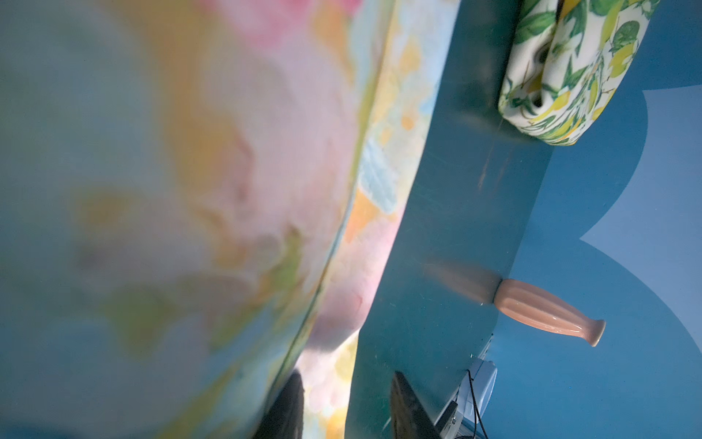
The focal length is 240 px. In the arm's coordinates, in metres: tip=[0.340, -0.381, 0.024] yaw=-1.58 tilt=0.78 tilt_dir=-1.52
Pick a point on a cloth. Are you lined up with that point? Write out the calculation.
Cloth: pixel (576, 43)
Where the gripper would land if lowered vertically: (322, 358)
Error right in the image ≈ 0.149 m
Error up in the image ≈ 0.118 m
Image right, in the arm's axes = (cos(yaw), sin(yaw)) = (cos(-1.58), sin(-1.58)) = (-0.009, -1.000)
Image up, in the arm's axes = (-sin(yaw), cos(yaw)) = (1.000, -0.009)
Move = error right × image right + error up × image up = 0.149 × (-0.009, -1.000) + 0.118 × (1.000, -0.009) = (0.117, -0.150) m
Target = tip + move = (0.340, -0.381) + (0.117, -0.150) = (0.457, -0.531) m
Distance to move = √(0.117² + (-0.150)²) = 0.190 m
Lined up (within 0.02 m)? 0.190 ≥ 0.02, so no
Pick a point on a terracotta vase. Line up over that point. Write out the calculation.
Terracotta vase: pixel (525, 302)
Where the gripper would land if lowered vertically: (322, 358)
Error right in the image ≈ 0.366 m
Error up in the image ≈ -0.155 m, after correcting for the viewing angle (in raw pixels, the point is above the landing spot)
Image right, in the arm's axes = (cos(yaw), sin(yaw)) = (cos(-1.58), sin(-1.58)) = (-0.009, -1.000)
Image up, in the arm's axes = (-sin(yaw), cos(yaw)) = (1.000, -0.009)
Move = error right × image right + error up × image up = 0.366 × (-0.009, -1.000) + (-0.155) × (1.000, -0.009) = (-0.158, -0.365) m
Target = tip + move = (0.340, -0.381) + (-0.158, -0.365) = (0.182, -0.746) m
Distance to move = √((-0.158)² + (-0.365)²) = 0.398 m
Lined up already (within 0.02 m)? 0.398 ≥ 0.02, so no
